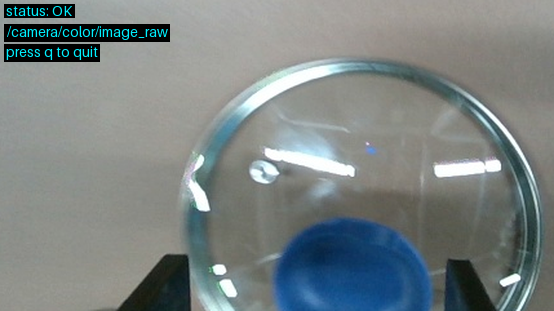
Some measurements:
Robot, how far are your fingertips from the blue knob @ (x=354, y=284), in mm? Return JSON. {"estimate_mm": 30}
